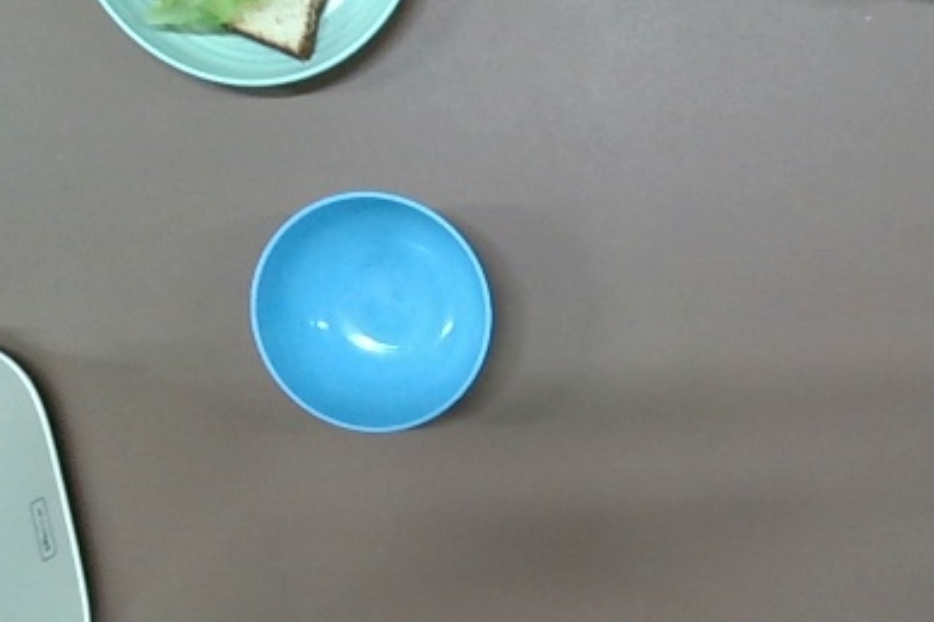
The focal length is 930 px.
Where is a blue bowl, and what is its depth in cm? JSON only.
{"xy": [373, 303], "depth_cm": 55.8}
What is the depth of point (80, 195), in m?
0.560
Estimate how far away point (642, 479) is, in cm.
58.9
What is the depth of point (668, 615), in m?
0.607
